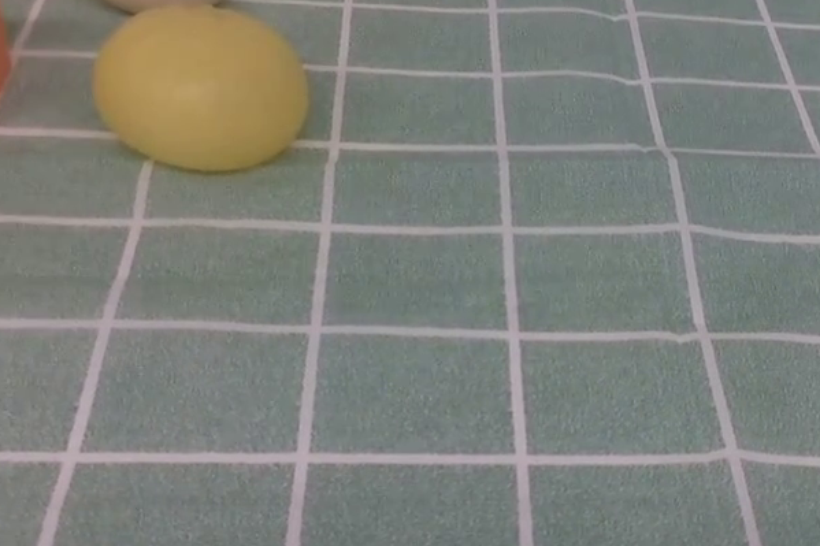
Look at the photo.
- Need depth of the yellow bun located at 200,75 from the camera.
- Roughly 32.4 cm
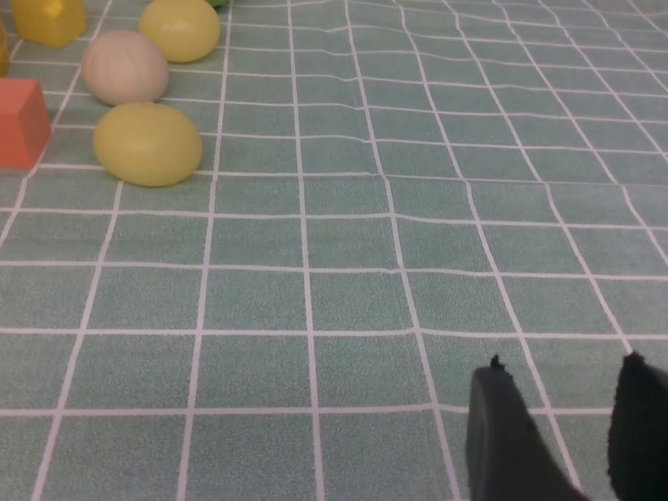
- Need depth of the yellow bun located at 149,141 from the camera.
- Roughly 32.5 cm
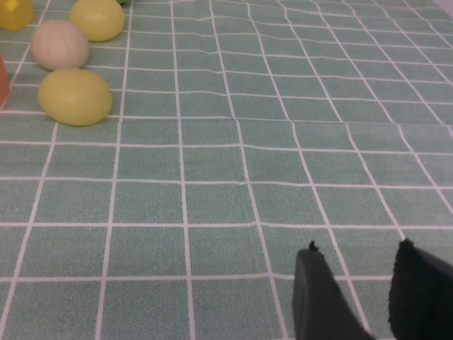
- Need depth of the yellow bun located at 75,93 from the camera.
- Roughly 32.4 cm
